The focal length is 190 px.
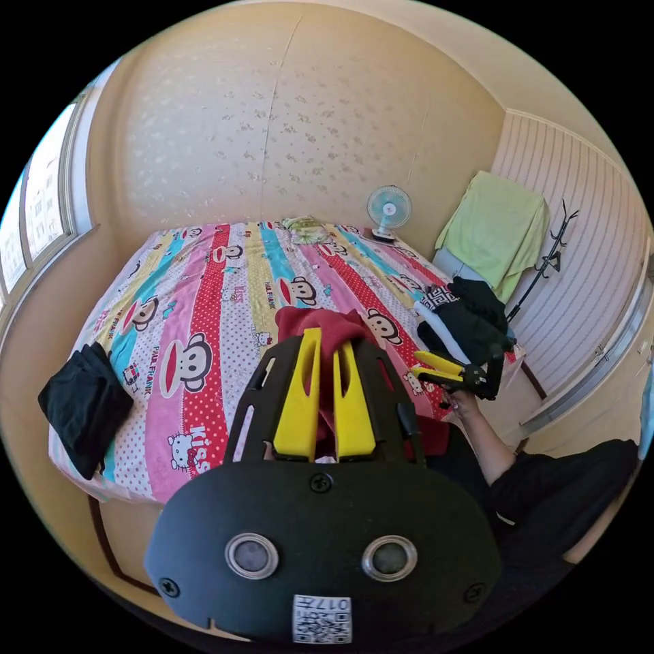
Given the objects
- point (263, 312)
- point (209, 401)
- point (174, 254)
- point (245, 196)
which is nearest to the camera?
point (209, 401)

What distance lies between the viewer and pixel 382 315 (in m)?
0.732

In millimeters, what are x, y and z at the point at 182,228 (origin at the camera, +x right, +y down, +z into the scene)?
(-1116, -792, 1053)

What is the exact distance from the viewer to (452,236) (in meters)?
1.753

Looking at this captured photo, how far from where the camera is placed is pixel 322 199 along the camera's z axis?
1314 millimetres

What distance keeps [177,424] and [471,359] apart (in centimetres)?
79.9

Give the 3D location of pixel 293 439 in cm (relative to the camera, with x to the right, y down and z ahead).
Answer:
(-1.4, 3.9, 6.3)

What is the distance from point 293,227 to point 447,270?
1.777 metres

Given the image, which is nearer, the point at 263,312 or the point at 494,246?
the point at 263,312

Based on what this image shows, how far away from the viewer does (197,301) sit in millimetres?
597

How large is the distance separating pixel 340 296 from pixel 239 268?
1.556 feet

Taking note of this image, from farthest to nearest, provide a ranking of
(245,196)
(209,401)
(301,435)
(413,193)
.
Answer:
(413,193)
(245,196)
(209,401)
(301,435)

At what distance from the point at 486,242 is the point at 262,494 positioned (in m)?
2.331

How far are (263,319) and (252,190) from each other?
3.825ft

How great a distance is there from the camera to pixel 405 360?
1.910 feet

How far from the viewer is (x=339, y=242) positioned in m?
1.222

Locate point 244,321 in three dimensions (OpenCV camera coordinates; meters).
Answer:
(-0.272, -0.039, 0.573)

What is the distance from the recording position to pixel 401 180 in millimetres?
1330

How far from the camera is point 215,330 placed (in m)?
0.524

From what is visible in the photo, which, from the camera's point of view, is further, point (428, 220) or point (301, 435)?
point (428, 220)

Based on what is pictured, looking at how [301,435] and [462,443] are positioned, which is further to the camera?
[462,443]

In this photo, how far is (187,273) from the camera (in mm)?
704

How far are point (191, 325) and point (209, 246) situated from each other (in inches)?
25.83
